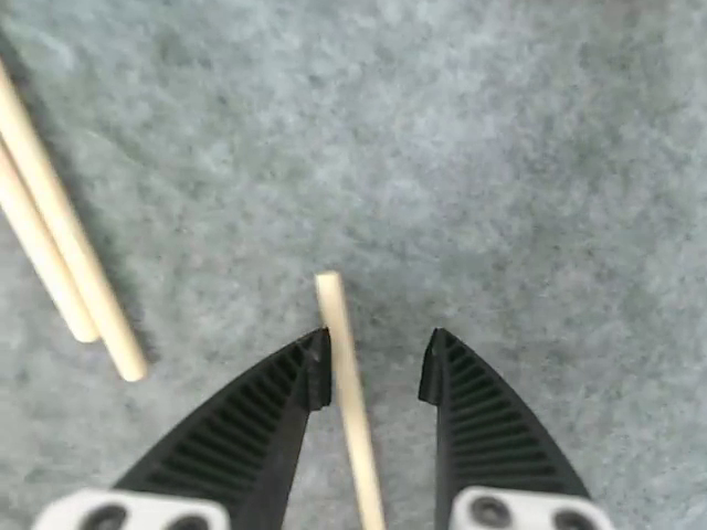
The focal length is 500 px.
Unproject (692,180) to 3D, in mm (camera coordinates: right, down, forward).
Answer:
(91, -24, 139)

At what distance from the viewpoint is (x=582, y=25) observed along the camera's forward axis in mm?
126

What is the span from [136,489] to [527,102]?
4.67 inches

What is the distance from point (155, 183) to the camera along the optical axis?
0.115 m

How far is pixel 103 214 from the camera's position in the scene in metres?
0.115

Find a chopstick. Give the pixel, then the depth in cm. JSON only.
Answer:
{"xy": [336, 331], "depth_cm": 12.7}

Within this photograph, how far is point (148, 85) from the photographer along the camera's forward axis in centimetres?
11.2

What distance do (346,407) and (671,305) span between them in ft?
0.323

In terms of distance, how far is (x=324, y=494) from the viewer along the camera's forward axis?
0.137m

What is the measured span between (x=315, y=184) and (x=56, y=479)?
98 mm

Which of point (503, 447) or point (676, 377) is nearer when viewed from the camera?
point (503, 447)

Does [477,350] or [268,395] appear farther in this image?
[477,350]

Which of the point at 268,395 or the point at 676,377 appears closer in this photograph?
the point at 268,395

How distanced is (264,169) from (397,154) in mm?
33

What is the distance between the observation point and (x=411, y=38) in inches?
4.70

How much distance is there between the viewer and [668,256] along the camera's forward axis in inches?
5.59

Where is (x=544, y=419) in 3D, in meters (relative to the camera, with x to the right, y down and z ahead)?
(0.052, 0.045, 0.145)

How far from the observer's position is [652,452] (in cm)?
15.4
